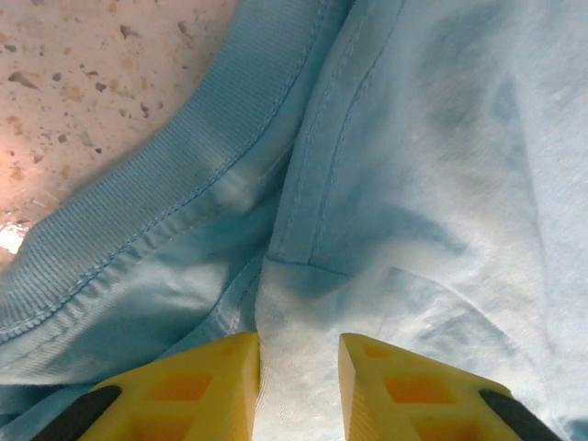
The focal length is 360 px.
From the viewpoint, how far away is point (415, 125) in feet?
0.324

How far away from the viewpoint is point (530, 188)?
117 millimetres

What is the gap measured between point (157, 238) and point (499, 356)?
5.42 inches

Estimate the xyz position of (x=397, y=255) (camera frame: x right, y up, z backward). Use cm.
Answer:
(3.1, -1.1, -10.8)

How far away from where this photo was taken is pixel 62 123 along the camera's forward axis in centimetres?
8.5

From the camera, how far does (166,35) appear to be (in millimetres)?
84

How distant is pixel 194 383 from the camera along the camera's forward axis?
6.9 centimetres

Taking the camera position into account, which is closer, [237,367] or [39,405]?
[237,367]

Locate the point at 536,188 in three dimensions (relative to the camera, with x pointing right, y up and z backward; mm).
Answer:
(81, 10, -118)

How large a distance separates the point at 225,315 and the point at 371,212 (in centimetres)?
5.1

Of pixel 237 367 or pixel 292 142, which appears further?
pixel 292 142

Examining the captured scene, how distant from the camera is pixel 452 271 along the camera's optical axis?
0.116 meters

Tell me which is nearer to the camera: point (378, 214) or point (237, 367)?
point (237, 367)

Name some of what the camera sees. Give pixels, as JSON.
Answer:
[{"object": "ribbed band", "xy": [156, 220]}]

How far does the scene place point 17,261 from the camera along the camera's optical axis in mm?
91

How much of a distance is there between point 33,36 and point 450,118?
10.5 centimetres

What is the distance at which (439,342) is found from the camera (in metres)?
0.127

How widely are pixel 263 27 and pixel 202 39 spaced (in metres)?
0.015
